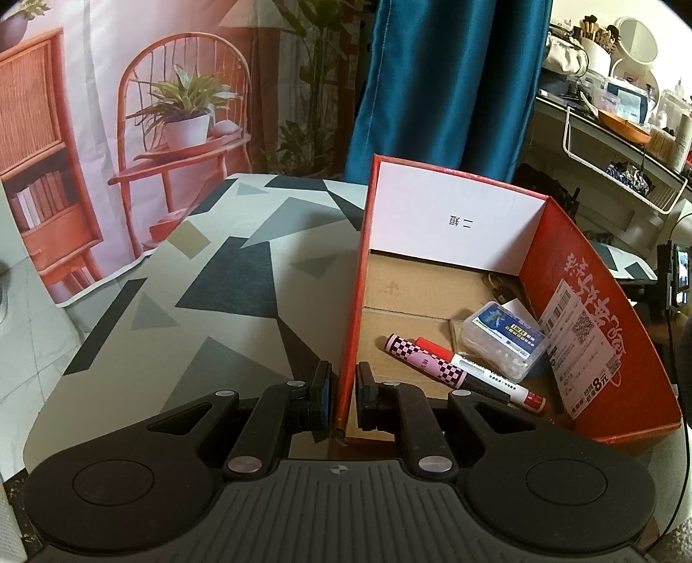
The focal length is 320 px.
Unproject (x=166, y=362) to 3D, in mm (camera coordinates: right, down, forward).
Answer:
(-160, 65, 262)

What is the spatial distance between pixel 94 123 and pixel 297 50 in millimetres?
688

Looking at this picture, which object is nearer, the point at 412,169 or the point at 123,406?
the point at 123,406

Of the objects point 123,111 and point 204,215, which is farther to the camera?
point 123,111

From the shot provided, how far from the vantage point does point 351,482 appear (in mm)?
54

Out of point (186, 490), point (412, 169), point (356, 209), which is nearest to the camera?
point (186, 490)

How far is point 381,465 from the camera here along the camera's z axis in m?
0.059

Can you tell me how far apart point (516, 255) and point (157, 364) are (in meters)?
0.430

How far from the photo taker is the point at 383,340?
11.95 inches

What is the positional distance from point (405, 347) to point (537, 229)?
0.791ft

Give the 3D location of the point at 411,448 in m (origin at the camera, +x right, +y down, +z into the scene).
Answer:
(0.015, 0.034, 0.063)

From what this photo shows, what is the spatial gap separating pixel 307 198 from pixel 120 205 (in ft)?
1.916

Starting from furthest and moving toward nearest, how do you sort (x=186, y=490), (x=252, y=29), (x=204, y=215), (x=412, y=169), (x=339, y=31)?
(x=339, y=31)
(x=252, y=29)
(x=204, y=215)
(x=412, y=169)
(x=186, y=490)

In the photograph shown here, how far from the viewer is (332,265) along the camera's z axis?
15.32 inches

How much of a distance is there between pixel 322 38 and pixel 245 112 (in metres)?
0.418

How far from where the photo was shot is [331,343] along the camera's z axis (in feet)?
0.990

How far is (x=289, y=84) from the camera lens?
3.026 feet

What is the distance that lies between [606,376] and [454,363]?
14.2cm

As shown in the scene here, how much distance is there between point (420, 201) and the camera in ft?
1.167

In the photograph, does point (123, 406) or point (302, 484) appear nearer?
point (302, 484)

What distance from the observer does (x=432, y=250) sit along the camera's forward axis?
0.385 m

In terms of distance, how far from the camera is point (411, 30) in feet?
1.234

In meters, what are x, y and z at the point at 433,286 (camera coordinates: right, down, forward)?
(0.109, -0.006, 0.370)
